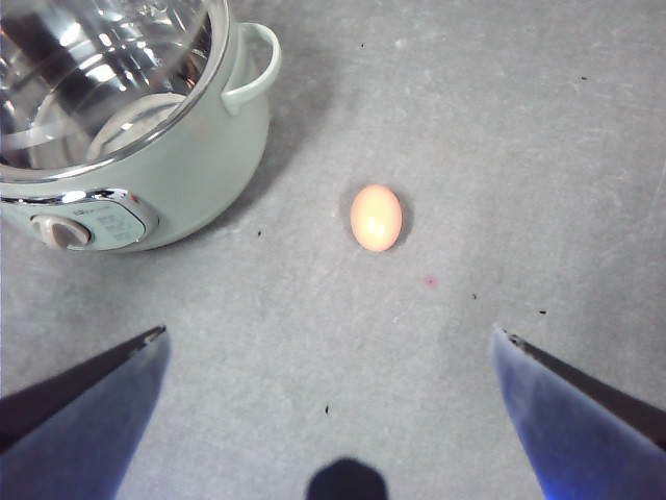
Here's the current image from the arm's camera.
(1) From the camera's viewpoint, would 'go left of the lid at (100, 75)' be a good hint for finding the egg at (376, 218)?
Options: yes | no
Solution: no
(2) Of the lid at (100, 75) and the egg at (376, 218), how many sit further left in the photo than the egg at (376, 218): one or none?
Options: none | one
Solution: one
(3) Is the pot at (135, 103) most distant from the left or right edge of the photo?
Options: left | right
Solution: right
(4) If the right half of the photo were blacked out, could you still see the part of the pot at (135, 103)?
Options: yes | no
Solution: yes
